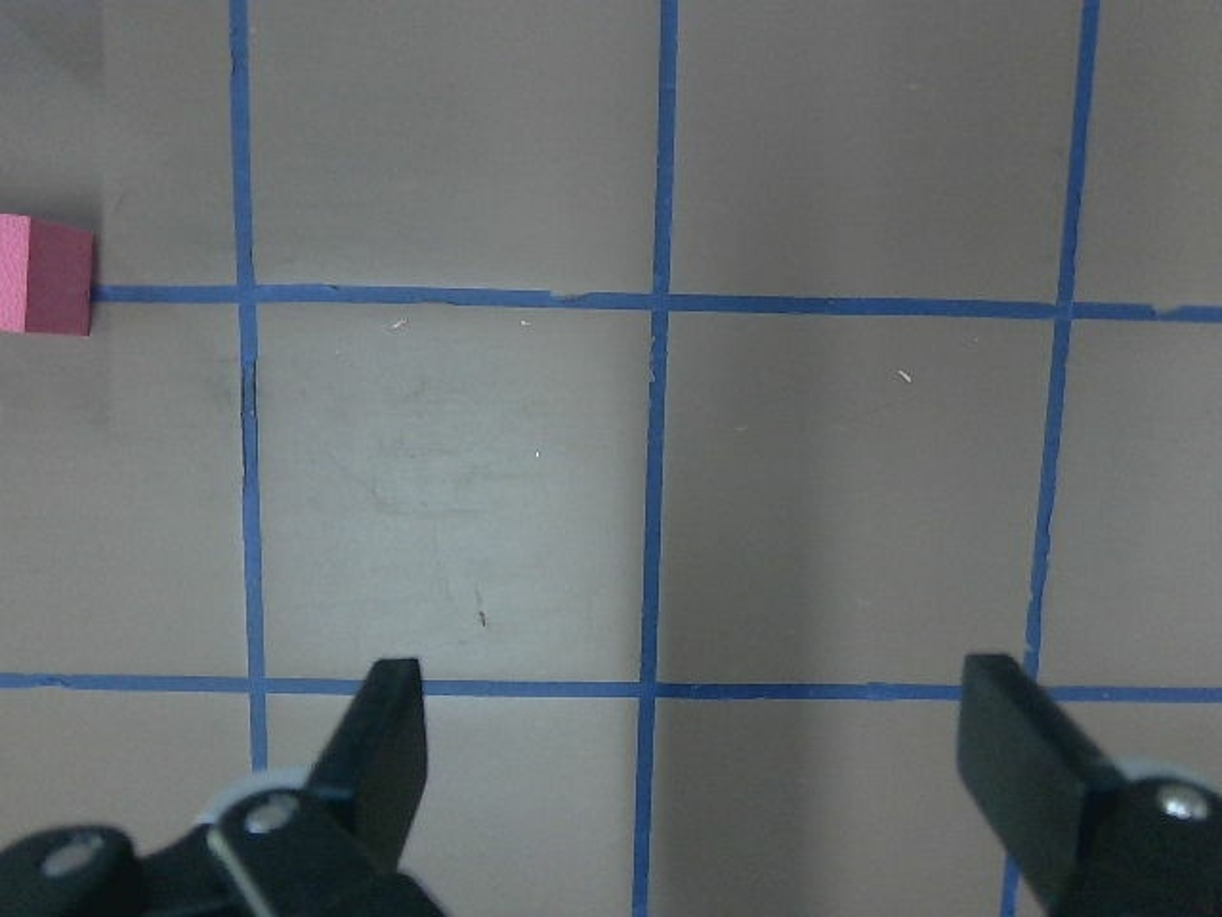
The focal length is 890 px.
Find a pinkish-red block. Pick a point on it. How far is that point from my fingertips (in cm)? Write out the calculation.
Where the fingertips would meet: at (691, 672), depth: about 15.9 cm
Pinkish-red block: at (44, 256), depth: about 46.5 cm
Ahead = object depth - fingertip depth = 46.5 - 15.9 = 30.6 cm
Right of the fingertips: about -31.6 cm
Down from the fingertips: about -14.3 cm
Straight-line distance = sqrt(ahead^2 + right^2 + down^2) = sqrt(30.6^2 + (-31.6)^2 + (-14.3)^2) = 46.3 cm
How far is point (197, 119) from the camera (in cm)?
50.1
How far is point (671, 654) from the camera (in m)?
0.551
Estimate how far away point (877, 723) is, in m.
0.561
